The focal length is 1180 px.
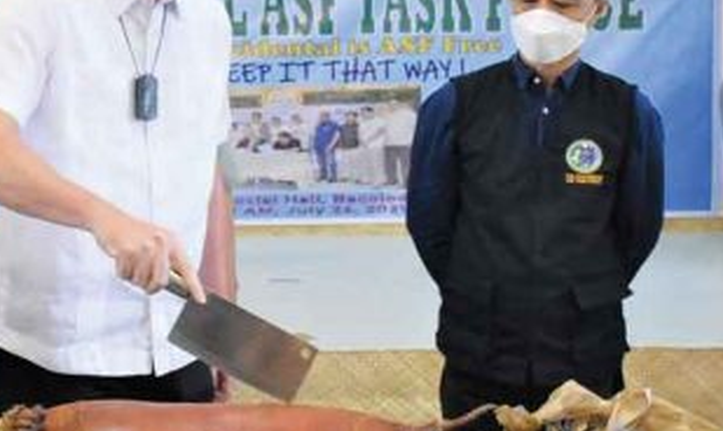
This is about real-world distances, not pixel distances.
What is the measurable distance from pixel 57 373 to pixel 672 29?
11.0 ft

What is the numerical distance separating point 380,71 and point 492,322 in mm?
2437

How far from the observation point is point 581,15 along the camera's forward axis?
2.09m

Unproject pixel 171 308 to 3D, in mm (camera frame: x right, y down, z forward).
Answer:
(-292, 143, 1817)

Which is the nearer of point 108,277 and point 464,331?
point 108,277

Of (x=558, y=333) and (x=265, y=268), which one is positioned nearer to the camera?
(x=558, y=333)

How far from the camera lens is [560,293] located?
210cm

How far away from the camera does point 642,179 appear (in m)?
2.15

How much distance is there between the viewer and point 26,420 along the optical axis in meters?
1.34

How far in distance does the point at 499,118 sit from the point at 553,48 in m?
0.16

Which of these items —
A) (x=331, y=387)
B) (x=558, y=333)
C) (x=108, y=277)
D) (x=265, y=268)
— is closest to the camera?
(x=108, y=277)

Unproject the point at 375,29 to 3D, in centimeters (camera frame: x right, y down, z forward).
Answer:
(5, -69, 443)

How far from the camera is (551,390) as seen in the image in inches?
83.6

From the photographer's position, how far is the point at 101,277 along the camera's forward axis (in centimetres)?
175

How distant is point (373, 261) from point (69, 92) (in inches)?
99.6

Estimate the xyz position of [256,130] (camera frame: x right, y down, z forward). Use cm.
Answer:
(-39, -32, 441)

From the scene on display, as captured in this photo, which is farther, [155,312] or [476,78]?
[476,78]

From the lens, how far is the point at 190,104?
185cm

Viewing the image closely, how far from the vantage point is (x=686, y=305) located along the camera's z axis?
143 inches

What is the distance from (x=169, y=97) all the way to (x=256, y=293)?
195 centimetres

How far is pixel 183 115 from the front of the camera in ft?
6.05

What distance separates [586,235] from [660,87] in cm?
266

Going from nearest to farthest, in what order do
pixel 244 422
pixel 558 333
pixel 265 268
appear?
pixel 244 422 < pixel 558 333 < pixel 265 268
